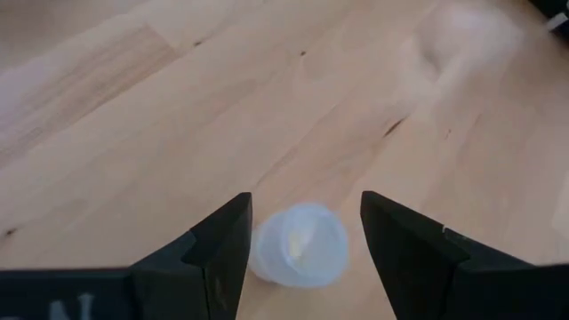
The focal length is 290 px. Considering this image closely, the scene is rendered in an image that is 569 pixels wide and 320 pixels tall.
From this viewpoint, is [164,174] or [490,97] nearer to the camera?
[164,174]

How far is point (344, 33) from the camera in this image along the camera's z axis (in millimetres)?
239

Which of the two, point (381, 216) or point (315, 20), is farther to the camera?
point (315, 20)

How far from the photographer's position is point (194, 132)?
175 mm

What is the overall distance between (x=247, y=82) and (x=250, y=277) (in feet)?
0.41

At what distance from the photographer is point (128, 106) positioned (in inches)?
6.68

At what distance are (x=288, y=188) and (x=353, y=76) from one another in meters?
0.11

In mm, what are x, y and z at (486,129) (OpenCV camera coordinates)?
(177, -25, 247)

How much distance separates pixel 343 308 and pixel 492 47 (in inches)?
11.66

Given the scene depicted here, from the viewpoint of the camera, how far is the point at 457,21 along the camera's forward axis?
28.9cm

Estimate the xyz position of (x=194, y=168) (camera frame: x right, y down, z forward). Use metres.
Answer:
(-0.052, 0.006, 0.168)

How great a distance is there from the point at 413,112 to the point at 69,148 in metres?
0.24

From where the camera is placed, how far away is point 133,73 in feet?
0.58

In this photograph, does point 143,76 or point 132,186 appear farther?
point 143,76

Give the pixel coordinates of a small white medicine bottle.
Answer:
[298,244]

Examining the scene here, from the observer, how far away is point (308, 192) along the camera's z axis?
0.598 feet

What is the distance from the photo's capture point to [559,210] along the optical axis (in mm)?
239

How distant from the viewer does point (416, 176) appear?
0.687 ft
